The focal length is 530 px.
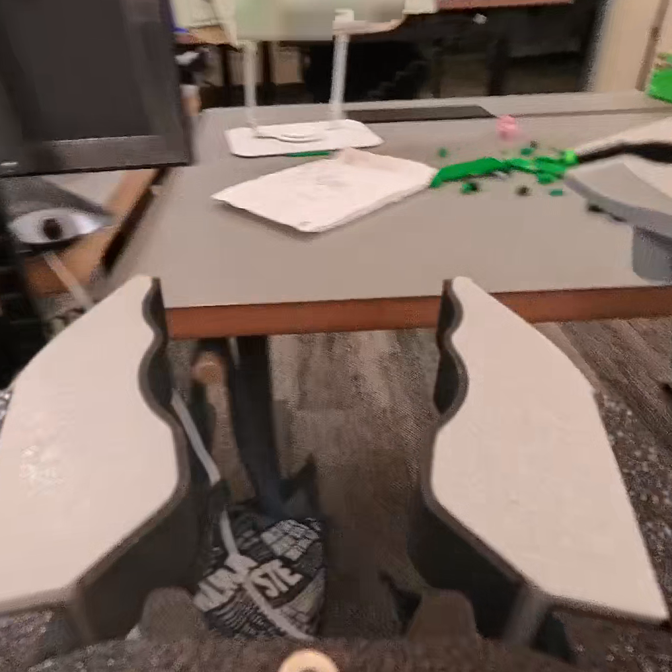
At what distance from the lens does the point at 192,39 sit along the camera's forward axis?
2.197ft

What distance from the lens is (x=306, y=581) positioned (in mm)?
636

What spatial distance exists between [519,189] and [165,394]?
59.4cm

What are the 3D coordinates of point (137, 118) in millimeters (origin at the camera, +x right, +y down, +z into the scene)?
(-122, -132, 312)

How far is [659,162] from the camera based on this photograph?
212 mm

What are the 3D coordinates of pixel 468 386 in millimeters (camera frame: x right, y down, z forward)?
(22, 8, 93)

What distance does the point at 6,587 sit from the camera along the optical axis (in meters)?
0.060

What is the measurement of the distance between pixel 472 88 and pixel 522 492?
480.0cm

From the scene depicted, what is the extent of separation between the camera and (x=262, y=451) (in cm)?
58.8

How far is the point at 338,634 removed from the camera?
879mm

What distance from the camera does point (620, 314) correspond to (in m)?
0.432

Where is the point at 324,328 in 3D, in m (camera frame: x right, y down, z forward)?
(-0.010, -0.006, 0.419)

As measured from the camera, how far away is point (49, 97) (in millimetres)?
295

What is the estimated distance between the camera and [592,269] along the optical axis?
1.503 feet
